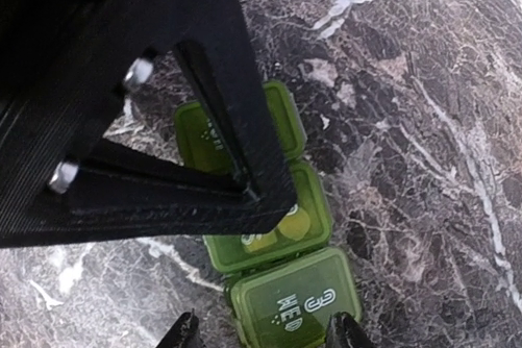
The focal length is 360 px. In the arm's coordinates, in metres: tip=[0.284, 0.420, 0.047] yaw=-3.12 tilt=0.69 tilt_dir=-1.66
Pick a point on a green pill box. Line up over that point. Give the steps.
Green pill box: pixel (282, 304)
Spot straight below the gripper: (266, 328)
Error right in the image ≈ 0.005 m
Error up in the image ≈ 0.007 m
Image right, in the arm's axes = (cos(yaw), sin(yaw)) = (cos(-3.12), sin(-3.12)) = (-1.000, -0.022)
Image up, in the arm's axes = (-sin(yaw), cos(yaw)) = (0.022, -1.000)
Move = error right × image right + error up × image up = 0.005 × (-1.000, -0.022) + 0.007 × (0.022, -1.000) = (-0.005, -0.007) m
Goal = tip + move = (0.284, 0.420) + (-0.005, -0.007) = (0.279, 0.413) m
Length of the move = √((-0.005)² + (-0.007)²) = 0.009 m
Lined up to begin with (within 0.02 m)? 0.009 < 0.02, so yes
